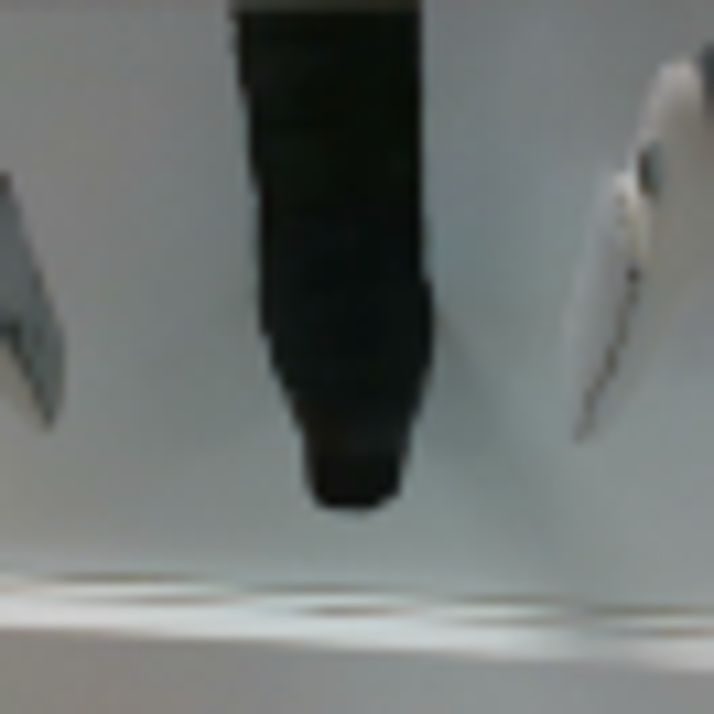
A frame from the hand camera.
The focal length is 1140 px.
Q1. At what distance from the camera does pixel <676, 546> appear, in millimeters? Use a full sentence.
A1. Pixel <676, 546> appears at a camera distance of 326 millimeters.

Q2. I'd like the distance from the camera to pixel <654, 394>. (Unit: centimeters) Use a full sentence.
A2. Looking through the camera, pixel <654, 394> is about 29.6 centimeters away.

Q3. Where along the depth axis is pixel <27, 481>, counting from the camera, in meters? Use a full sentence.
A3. In this image, the depth of pixel <27, 481> is roughly 0.350 meters.

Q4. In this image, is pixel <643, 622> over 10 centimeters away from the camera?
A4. yes

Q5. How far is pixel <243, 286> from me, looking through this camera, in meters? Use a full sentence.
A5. Seen from the camera, pixel <243, 286> lies at a depth of 0.294 meters.

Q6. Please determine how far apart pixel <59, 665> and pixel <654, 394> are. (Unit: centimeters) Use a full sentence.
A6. The Euclidean distance from pixel <59, 665> to pixel <654, 394> measures 21.3 centimeters.

